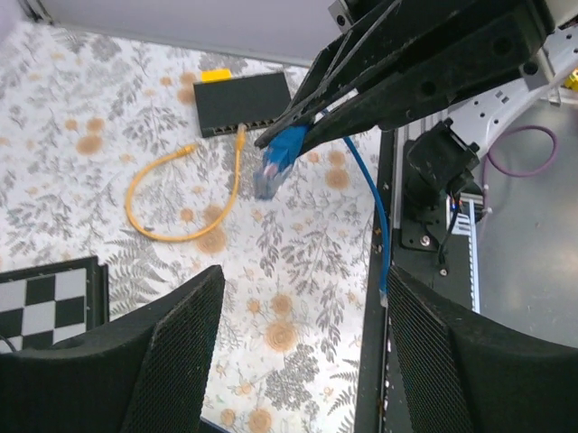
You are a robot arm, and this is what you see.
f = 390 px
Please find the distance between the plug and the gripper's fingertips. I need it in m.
0.042 m, roughly.
